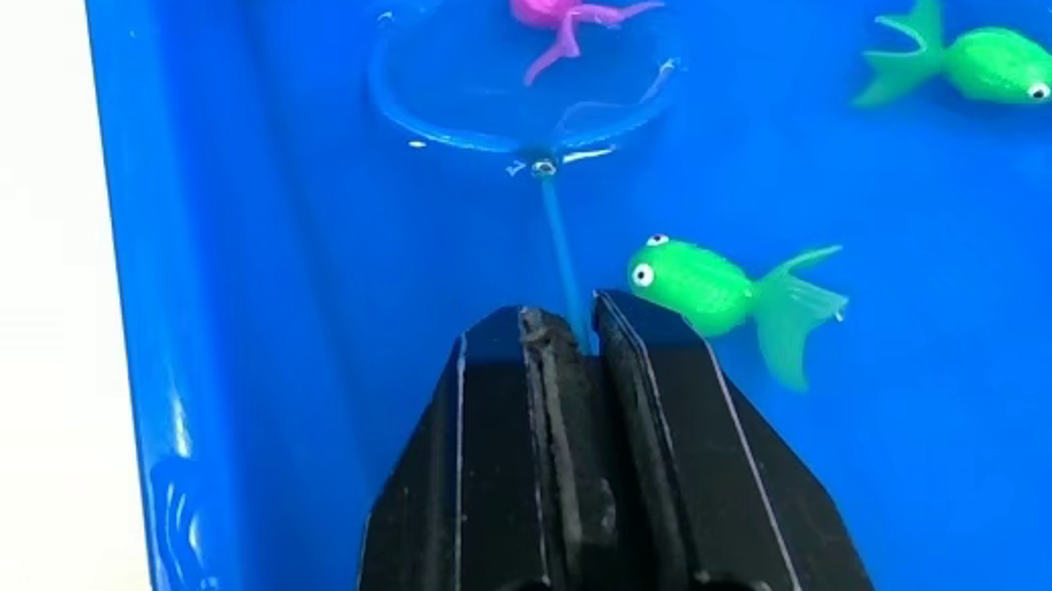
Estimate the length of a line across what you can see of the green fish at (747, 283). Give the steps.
Actual span ≈ 3.7 cm
Opposite edges: (653, 237), (822, 320)
Span in the image = √((822 - 653)² + (320 - 237)²) = 188 px
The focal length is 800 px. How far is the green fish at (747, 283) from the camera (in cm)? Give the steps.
Distance from the camera = focal length × actual span / span in the image = 800 × 3.7 / 188 = 15.7 cm
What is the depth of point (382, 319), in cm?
15.7
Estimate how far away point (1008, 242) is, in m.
0.162
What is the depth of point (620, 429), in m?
0.070
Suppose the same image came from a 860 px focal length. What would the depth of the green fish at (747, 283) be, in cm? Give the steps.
Distance from the camera = focal length × actual span / span in the image = 860 × 3.7 / 188 = 16.9 cm
